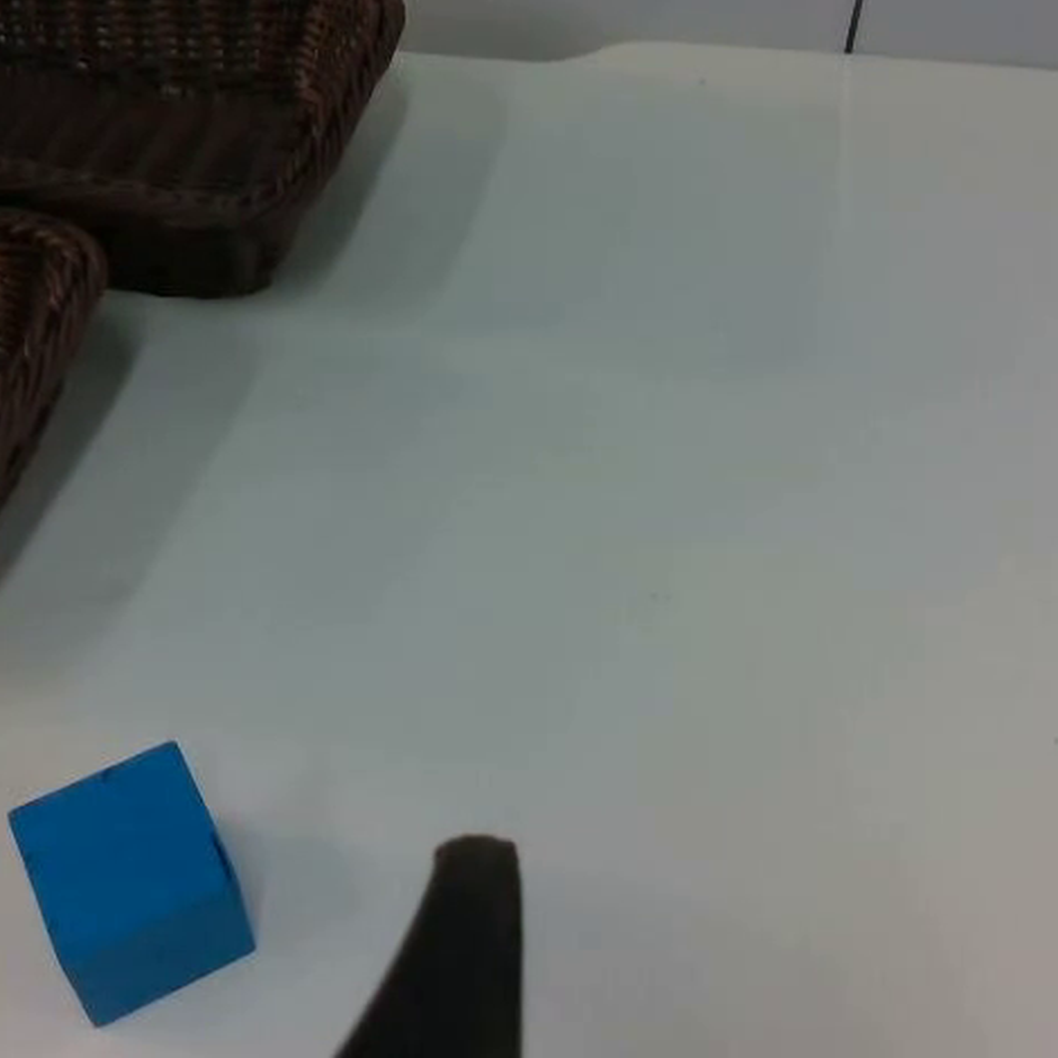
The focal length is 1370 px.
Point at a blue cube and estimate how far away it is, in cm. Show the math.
Position in the image: (131, 906)
Edges: (86, 776), (178, 989)
Span in the image = √((178 − 86)² + (989 − 776)²) = 232 px
Actual span ≈ 6.7 cm
Depth = focal length × actual span ÷ span in the image = 1370 × 6.7 ÷ 232 = 39.6 cm
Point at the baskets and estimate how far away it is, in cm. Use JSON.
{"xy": [217, 169], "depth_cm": 62.6}
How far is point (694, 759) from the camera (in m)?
0.445
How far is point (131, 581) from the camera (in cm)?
49.6
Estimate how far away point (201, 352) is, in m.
0.574
